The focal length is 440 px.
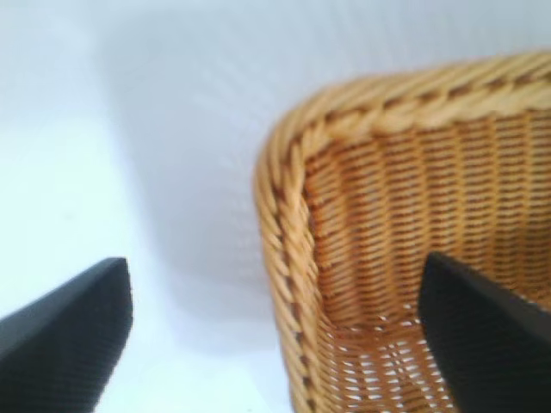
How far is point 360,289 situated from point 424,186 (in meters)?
0.074

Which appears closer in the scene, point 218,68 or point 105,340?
point 105,340

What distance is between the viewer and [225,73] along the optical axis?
0.236 metres

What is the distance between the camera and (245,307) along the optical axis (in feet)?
0.922

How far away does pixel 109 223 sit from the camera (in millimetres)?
250

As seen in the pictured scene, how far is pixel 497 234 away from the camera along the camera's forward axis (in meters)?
0.280

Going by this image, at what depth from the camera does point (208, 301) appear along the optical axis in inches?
10.85

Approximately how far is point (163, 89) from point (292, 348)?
145 millimetres

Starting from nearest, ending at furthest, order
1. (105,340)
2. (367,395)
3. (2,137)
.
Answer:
(105,340), (2,137), (367,395)

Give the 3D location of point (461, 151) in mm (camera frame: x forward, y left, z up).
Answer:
(259, -105, 26)

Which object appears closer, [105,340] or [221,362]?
[105,340]

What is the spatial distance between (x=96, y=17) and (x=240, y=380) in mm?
232

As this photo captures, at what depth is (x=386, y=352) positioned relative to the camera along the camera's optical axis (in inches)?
10.92

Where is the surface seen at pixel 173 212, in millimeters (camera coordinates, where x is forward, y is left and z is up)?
(255, 62, -10)

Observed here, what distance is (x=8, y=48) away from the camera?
0.214 metres

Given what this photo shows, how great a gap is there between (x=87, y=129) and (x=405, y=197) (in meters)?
0.180

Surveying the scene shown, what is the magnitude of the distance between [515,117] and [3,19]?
271 millimetres

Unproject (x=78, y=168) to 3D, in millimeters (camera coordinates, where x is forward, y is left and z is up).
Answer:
(238, 108, 14)

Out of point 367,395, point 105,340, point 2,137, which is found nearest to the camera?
point 105,340

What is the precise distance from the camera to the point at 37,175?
23.6 centimetres

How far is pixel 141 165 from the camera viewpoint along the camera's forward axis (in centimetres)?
24.3

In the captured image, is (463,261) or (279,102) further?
(463,261)

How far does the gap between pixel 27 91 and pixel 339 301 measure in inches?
8.14
